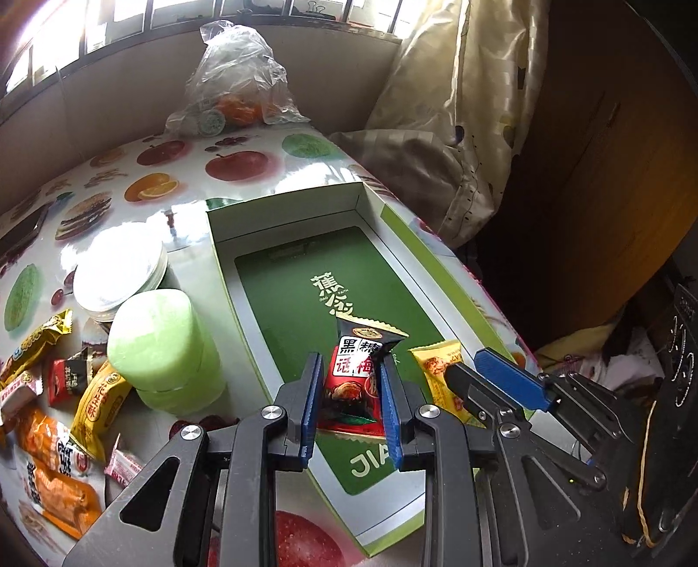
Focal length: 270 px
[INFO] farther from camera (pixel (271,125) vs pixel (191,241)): pixel (271,125)
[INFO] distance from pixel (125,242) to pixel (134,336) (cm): 7
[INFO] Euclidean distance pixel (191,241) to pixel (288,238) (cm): 9
